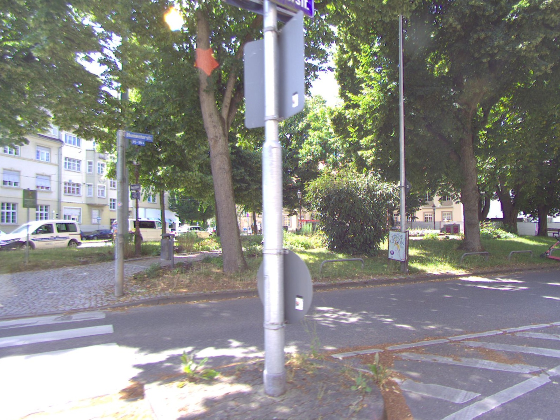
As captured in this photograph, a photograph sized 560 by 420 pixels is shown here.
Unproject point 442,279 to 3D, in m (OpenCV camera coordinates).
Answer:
(4.61, 1.91, 9.74)

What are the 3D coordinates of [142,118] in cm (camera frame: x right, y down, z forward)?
(-350, -224, 886)

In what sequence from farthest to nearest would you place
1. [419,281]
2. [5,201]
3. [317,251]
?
1. [5,201]
2. [317,251]
3. [419,281]

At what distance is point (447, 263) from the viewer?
1182 cm

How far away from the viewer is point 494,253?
46.4ft

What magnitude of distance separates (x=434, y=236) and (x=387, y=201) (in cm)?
926

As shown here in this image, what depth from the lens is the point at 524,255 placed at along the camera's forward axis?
14426 mm

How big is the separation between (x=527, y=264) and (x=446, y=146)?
555 cm

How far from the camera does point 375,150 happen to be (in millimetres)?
14813

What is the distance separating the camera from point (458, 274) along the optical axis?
1071cm

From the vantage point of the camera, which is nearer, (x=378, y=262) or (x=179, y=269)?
(x=179, y=269)

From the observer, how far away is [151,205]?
61410 mm

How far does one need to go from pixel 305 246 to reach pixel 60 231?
15.1 meters

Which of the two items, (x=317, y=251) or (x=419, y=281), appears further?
(x=317, y=251)

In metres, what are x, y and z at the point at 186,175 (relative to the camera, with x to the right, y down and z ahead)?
(-4.95, -1.77, 18.41)

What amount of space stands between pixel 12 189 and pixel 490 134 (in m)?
45.5

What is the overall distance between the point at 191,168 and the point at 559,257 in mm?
17307

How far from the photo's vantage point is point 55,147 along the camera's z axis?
4382 cm

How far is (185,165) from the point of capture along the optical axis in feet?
61.5

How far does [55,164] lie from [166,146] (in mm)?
33348

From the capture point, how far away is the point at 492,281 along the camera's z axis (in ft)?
30.6

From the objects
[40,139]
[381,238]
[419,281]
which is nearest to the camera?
[419,281]

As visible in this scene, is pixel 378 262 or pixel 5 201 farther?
pixel 5 201
